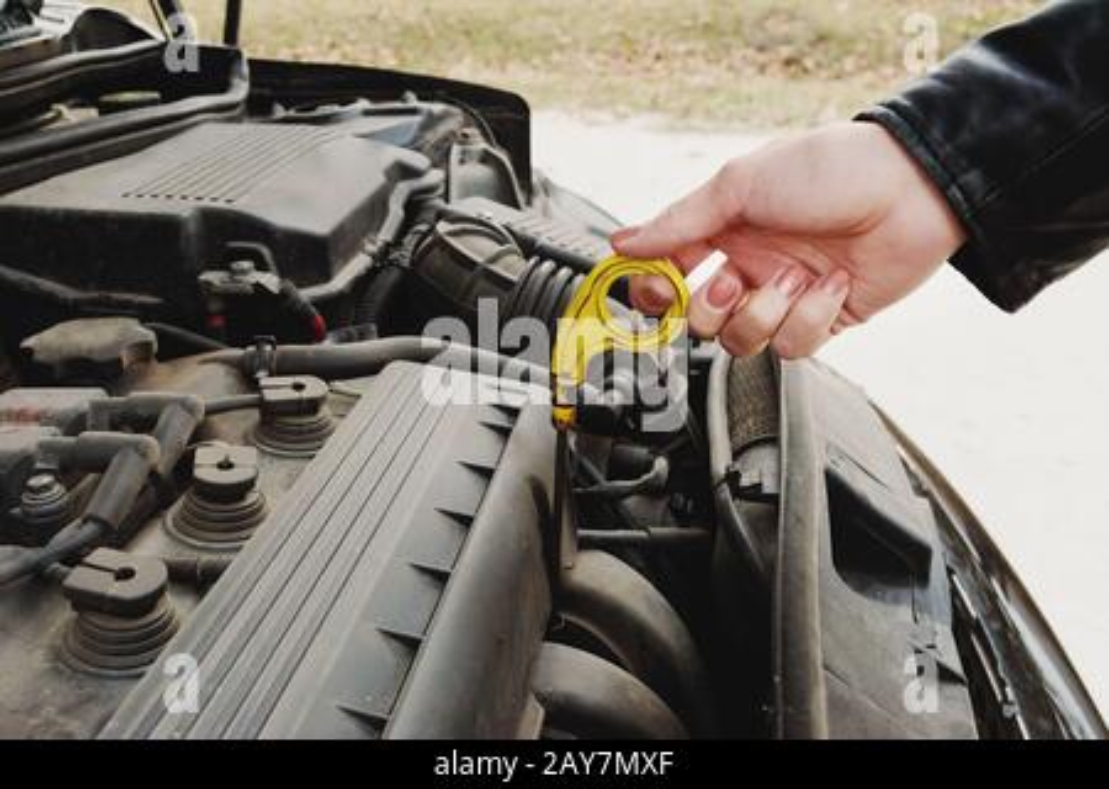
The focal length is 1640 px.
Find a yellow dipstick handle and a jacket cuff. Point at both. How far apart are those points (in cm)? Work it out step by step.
Yellow dipstick handle: at (605, 329), depth: about 74.9 cm
Jacket cuff: at (962, 208), depth: about 77.4 cm
Difference across the image: about 17.9 cm
Depth difference = 77.4 - 74.9 = 2.5 cm
Total distance = sqrt(difference across the image^2 + depth difference^2) = sqrt(17.9^2 + 2.5^2) = 18.1 cm
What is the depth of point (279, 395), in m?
0.780
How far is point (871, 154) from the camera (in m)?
0.771
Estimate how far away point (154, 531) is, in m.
0.726
